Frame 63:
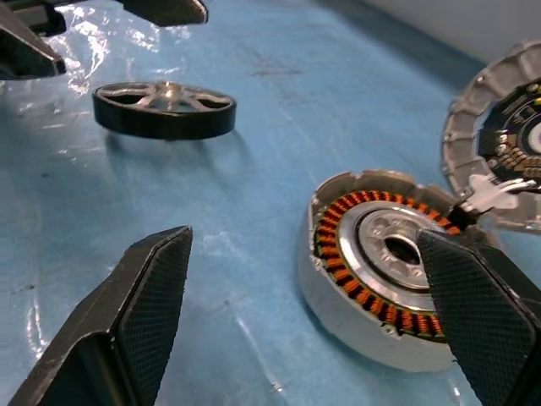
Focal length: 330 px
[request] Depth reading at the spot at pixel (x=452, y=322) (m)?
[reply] 0.084
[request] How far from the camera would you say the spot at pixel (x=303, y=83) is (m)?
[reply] 0.341
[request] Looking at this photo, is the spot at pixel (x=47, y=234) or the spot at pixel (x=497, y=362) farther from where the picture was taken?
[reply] spot at pixel (x=47, y=234)
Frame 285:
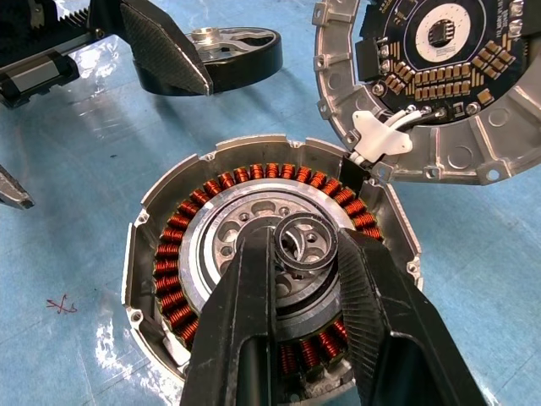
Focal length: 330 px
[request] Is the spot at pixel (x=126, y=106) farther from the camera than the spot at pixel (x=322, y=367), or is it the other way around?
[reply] spot at pixel (x=126, y=106)
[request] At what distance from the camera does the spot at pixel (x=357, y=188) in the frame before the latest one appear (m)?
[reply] 0.175
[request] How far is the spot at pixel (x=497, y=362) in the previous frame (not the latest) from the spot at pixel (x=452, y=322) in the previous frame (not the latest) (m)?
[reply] 0.017
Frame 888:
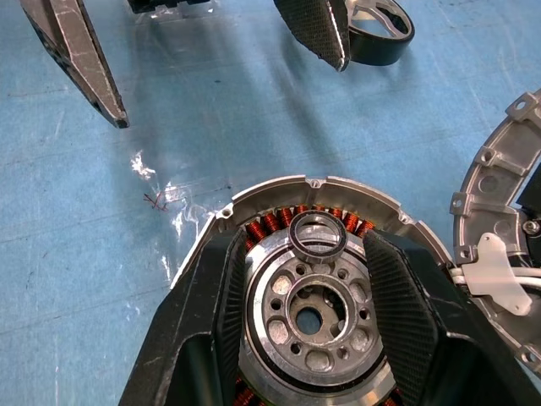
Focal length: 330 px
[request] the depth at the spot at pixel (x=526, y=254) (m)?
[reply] 0.092
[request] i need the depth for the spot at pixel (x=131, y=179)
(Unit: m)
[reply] 0.158
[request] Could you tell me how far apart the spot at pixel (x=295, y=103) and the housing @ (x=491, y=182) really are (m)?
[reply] 0.113
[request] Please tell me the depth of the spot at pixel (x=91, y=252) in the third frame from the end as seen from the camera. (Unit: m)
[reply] 0.161
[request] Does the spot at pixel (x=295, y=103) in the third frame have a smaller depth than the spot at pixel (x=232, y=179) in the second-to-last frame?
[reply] No
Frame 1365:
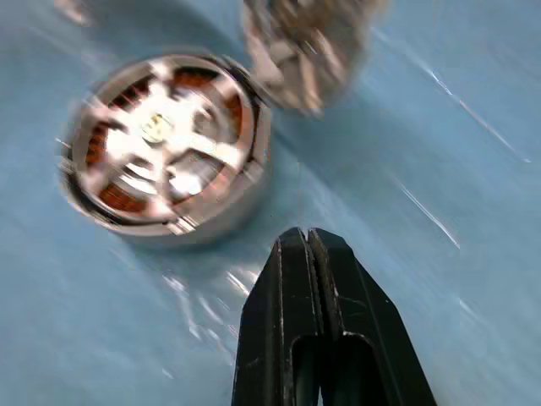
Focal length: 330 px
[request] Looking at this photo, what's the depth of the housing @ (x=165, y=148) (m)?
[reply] 0.144
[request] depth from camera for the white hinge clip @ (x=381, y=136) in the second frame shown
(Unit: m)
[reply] 0.108
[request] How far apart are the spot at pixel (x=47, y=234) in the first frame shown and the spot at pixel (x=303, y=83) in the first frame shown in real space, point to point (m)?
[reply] 0.268
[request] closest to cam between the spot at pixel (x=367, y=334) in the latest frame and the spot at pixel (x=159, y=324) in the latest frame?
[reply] spot at pixel (x=367, y=334) in the latest frame
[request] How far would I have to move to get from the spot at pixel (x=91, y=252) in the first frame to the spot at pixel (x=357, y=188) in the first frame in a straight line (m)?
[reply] 0.136
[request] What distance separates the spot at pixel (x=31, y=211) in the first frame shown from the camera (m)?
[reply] 0.171
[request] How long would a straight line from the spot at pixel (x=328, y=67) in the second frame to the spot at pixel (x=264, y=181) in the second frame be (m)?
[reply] 0.046
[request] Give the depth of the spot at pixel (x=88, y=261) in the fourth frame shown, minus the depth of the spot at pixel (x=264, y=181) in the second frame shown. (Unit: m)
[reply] 0.045
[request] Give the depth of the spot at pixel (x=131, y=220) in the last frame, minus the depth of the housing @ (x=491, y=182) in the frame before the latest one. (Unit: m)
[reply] 0.033
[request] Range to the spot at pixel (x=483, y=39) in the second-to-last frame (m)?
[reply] 0.235
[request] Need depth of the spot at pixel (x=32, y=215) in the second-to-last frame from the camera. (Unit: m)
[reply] 0.148
